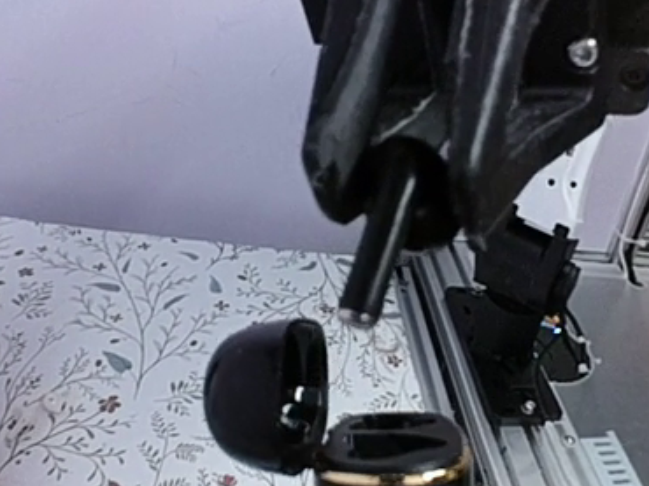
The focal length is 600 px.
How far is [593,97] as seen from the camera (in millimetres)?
120

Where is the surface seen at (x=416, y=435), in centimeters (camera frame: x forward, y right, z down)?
(7.8, 1.2, 2.6)

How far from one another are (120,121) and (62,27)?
5.05 inches

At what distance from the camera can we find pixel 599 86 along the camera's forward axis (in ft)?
0.401

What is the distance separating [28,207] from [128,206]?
0.138 meters

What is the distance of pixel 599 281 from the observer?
0.705 metres

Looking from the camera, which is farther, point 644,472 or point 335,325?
point 335,325

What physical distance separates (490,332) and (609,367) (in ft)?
0.497

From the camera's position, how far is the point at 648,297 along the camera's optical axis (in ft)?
2.253

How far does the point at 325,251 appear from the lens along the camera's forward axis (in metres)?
0.745

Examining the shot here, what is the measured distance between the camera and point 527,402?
19.11 inches

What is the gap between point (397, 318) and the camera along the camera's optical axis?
0.594 metres

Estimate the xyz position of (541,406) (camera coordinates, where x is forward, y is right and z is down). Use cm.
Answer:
(48.5, 18.6, 14.5)

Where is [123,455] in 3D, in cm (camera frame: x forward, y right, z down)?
(40.0, -14.7, 15.3)

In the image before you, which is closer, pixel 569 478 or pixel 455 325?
pixel 569 478

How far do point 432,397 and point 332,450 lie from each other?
444mm

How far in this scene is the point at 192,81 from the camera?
631 mm

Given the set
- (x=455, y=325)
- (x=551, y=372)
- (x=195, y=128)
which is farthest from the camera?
(x=195, y=128)

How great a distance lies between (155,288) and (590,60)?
0.523 meters

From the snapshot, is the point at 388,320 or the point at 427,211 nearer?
the point at 427,211

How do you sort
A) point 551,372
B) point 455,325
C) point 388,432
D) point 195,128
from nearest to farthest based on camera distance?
point 388,432 < point 551,372 < point 455,325 < point 195,128

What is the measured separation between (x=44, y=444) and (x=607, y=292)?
2.090 feet

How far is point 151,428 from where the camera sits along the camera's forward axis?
0.428 m
